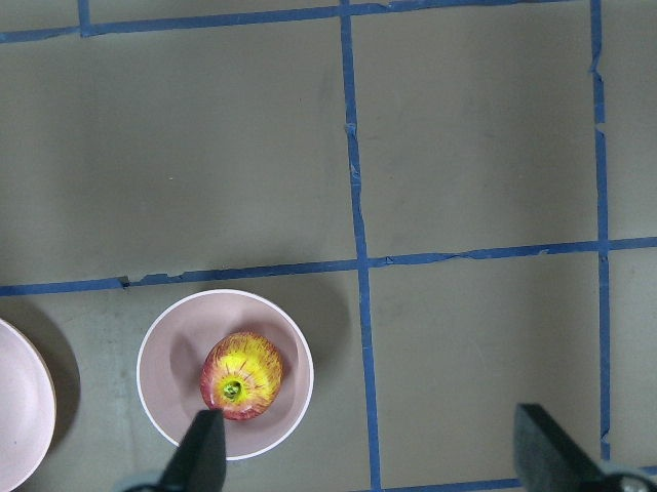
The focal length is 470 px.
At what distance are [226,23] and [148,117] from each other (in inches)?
4.50

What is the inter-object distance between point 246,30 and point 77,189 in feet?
0.723

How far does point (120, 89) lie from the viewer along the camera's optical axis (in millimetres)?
444

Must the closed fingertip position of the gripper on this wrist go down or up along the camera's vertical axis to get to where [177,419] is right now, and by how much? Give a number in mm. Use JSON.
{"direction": "down", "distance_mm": 102}

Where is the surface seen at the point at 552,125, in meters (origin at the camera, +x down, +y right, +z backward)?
(-0.112, 0.208, -0.452)

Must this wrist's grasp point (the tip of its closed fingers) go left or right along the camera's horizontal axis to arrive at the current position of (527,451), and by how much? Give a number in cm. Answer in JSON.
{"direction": "right", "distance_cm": 4.5}

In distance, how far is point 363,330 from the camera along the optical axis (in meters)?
0.469

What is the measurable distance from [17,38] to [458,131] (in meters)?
0.422

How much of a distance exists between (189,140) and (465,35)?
278 mm

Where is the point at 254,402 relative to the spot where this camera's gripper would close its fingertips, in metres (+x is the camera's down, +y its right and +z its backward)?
(0.081, -0.082, -0.259)

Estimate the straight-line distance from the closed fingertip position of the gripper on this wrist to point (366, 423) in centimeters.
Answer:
34.2

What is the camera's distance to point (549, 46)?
445mm

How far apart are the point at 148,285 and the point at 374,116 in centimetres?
27.3

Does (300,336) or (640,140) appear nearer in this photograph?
(300,336)

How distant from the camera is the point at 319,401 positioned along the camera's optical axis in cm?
47.7

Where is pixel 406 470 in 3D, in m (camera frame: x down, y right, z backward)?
(0.233, 0.073, -0.482)

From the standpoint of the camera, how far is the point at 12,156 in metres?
0.448

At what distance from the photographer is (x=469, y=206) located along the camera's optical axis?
458mm

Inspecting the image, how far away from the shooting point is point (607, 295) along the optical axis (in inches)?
18.41

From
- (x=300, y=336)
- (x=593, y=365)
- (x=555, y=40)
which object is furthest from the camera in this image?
(x=593, y=365)

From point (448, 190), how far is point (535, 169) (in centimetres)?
8.6

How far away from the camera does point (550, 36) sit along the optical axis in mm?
445

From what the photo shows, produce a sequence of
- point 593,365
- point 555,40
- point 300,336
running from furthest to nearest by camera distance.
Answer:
point 593,365 → point 555,40 → point 300,336

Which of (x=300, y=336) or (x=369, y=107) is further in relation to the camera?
(x=369, y=107)

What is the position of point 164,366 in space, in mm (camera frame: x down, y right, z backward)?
(114, -157, -437)

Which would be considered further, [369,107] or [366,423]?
[366,423]

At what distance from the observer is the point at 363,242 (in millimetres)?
460
